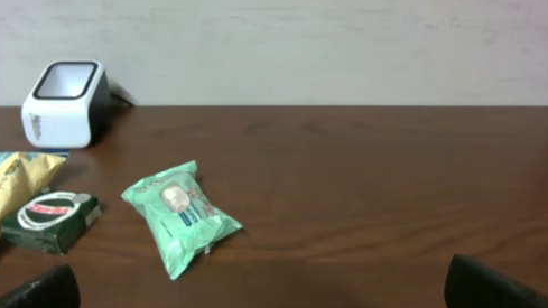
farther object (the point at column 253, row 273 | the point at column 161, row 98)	the point at column 161, row 98
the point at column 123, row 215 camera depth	0.365m
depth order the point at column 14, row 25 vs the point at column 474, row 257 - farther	the point at column 14, row 25
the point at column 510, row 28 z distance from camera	0.586m
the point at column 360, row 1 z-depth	0.551m
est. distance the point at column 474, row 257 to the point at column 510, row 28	0.425m
